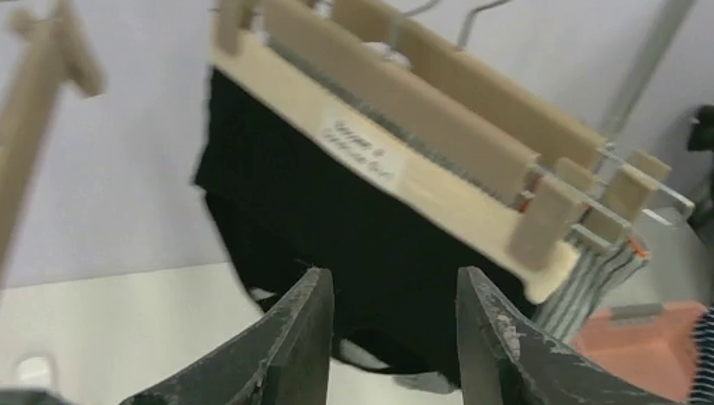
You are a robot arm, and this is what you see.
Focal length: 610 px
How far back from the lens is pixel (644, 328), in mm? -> Approximately 753 mm
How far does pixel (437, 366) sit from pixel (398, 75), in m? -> Approximately 0.189 m
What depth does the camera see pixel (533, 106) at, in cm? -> Approximately 30.1 cm
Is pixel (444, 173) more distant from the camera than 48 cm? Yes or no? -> No
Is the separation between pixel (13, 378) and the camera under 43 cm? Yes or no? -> No
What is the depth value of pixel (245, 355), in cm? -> Approximately 9.3 cm
